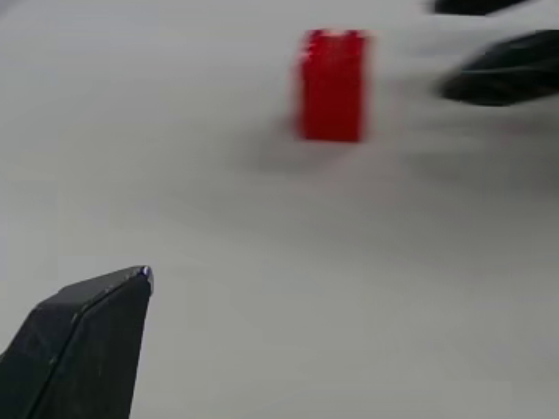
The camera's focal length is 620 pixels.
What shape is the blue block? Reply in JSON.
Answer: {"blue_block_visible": false, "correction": "the block is red", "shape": "roughly rectangular"}
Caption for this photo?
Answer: Blurry wrist-camera view over a pale surface
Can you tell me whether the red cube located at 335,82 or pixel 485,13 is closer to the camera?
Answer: red cube located at 335,82
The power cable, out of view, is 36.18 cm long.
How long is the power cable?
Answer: 36.18 cm
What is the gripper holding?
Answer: The gripper isn't holding anything.
